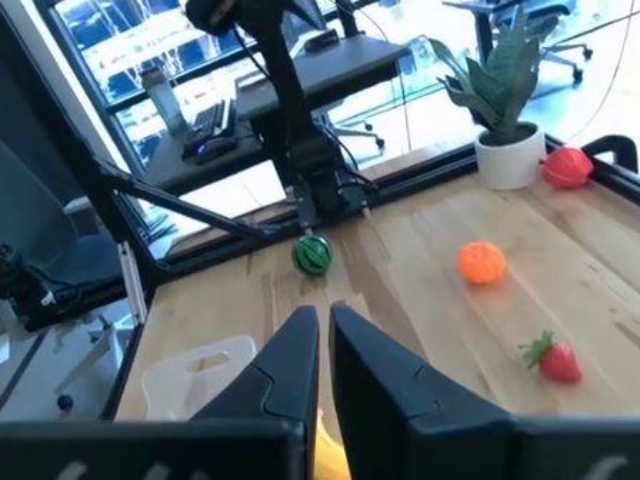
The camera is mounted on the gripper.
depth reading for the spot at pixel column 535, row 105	296 centimeters
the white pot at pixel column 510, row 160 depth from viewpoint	72 centimeters
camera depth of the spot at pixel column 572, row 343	48 centimeters
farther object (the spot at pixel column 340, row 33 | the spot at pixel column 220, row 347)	the spot at pixel column 340, row 33
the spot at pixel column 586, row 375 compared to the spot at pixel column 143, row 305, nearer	the spot at pixel column 586, row 375
